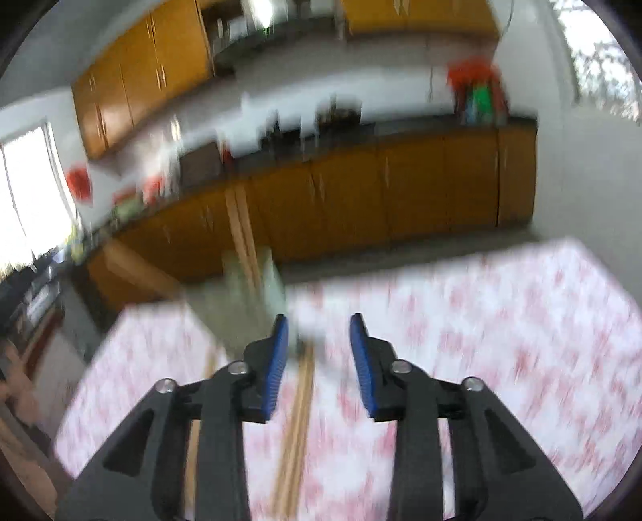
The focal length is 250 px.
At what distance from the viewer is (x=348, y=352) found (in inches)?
13.47

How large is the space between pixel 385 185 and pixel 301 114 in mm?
899

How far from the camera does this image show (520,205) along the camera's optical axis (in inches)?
50.40

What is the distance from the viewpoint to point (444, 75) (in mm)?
1324

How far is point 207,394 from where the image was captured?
0.211 ft

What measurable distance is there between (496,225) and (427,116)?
0.97 m

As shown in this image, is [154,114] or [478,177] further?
[154,114]

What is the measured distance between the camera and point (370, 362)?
84 millimetres

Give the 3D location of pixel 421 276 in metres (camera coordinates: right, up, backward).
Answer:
(0.192, -0.029, -0.437)

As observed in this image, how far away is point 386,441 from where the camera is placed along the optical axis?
0.704ft

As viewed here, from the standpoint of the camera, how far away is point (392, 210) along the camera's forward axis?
142.3 cm

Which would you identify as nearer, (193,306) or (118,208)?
(193,306)

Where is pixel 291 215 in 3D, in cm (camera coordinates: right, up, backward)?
(-17.3, 28.2, -148.8)

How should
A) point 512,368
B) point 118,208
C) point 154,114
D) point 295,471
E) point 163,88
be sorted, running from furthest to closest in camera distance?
point 118,208 > point 154,114 > point 163,88 > point 512,368 > point 295,471

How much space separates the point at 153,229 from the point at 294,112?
1.41 meters

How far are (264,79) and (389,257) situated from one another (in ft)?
5.34

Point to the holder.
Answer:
(249, 289)

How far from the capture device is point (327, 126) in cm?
138.9
